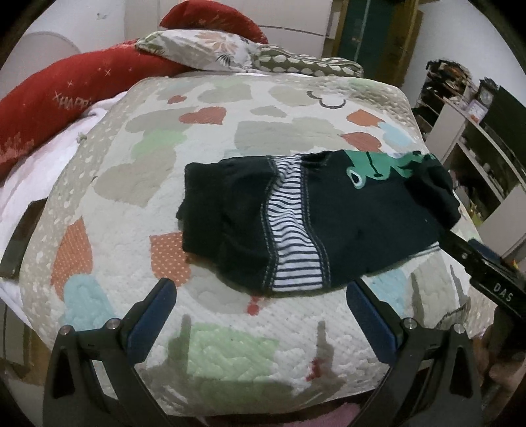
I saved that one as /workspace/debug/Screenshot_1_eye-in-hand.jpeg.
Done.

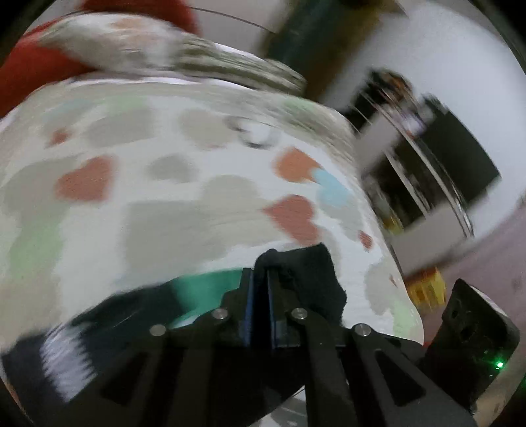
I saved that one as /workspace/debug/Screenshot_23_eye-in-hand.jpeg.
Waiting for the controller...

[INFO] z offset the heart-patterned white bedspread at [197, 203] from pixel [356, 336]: 17.7cm
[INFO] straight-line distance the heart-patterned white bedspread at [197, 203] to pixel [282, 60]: 309.1cm
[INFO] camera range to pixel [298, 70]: 241.7cm
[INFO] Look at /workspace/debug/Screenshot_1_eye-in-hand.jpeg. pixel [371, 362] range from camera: 12.8cm
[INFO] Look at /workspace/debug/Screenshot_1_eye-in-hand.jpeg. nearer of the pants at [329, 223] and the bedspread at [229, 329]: the bedspread
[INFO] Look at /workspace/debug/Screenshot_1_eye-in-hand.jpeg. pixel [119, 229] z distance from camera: 17.8cm
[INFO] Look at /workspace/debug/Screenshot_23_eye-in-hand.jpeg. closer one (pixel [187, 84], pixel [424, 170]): pixel [187, 84]
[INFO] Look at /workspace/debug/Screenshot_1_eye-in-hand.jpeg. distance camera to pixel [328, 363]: 13.1cm
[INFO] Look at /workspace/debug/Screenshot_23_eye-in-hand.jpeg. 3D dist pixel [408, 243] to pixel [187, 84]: 151.1cm
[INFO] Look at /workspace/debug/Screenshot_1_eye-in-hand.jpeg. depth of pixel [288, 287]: 15.1cm
